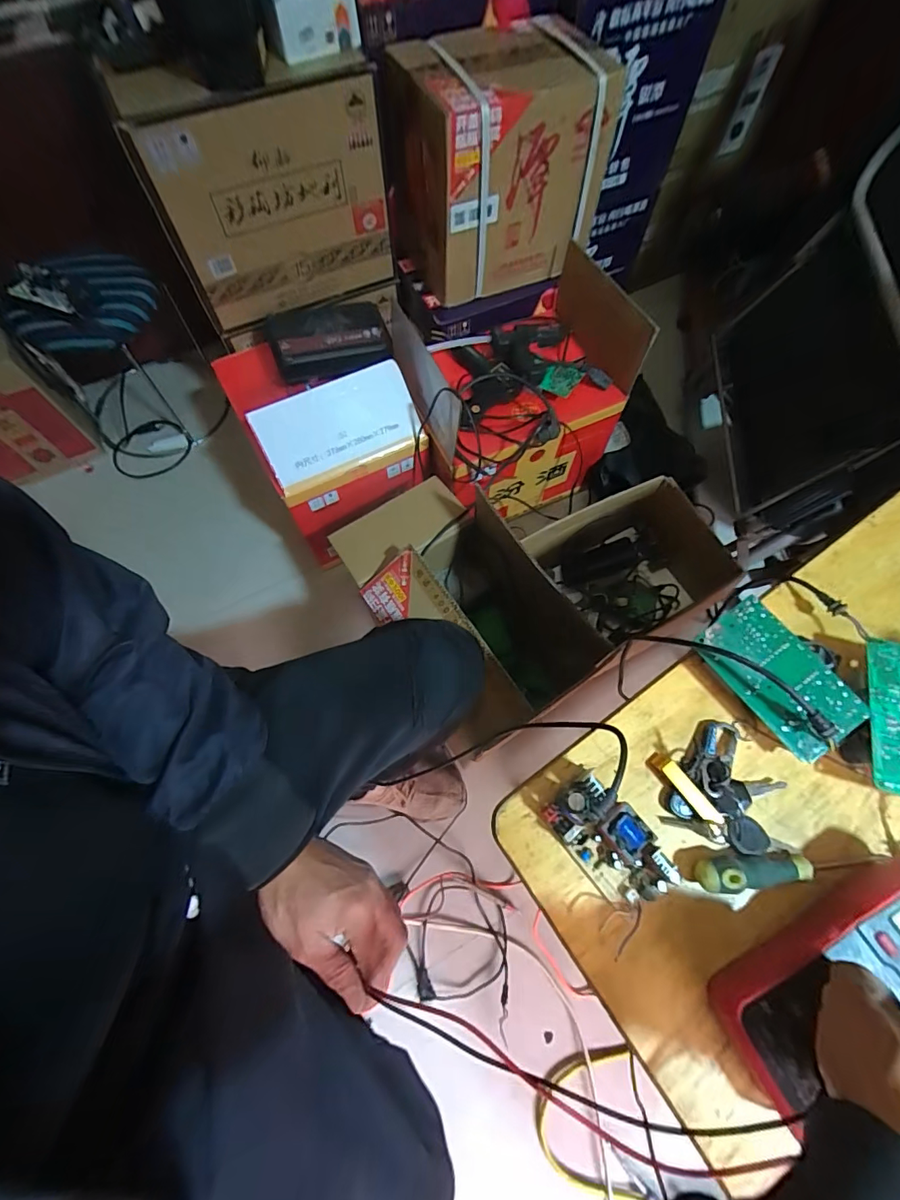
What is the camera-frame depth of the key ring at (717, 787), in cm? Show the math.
Opposite edges: (658, 752), (752, 856)
Physical size across the view ≈ 11.2 cm
Size in pixels = √((752 − 658)² + (856 − 752)²) = 140 px
Focal length ≈ 460 px
Distance from the camera = focal length × physical size ÷ size in pixels = 460 × 11.2 ÷ 140 = 36.8 cm
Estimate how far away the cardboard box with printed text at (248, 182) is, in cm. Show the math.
Opposite edges: (116, 133), (380, 133)
Physical size across the view ≈ 44.5 cm
Size in pixels = 380 − 116 = 264 px
Distance from the camera = focal length × physical size ÷ size in pixels = 460 × 44.5 ÷ 264 = 77.5 cm
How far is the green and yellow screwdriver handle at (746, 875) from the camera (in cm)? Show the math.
Opposite edges: (692, 874), (814, 871)
Physical size across the view ≈ 9.0 cm
Size in pixels = √((814 − 692)² + (874 − 871)²) = 122 px
Distance from the camera = focal length × physical size ÷ size in pixels = 460 × 9.0 ÷ 122 = 33.9 cm
